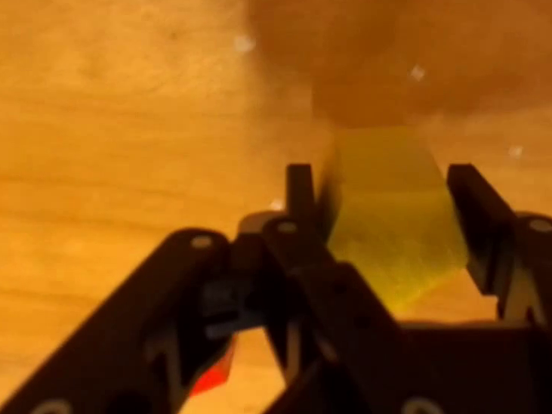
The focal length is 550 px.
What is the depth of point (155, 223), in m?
0.239
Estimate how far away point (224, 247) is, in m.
0.117
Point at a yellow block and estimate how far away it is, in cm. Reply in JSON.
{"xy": [395, 236], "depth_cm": 13.9}
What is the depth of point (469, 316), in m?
0.255
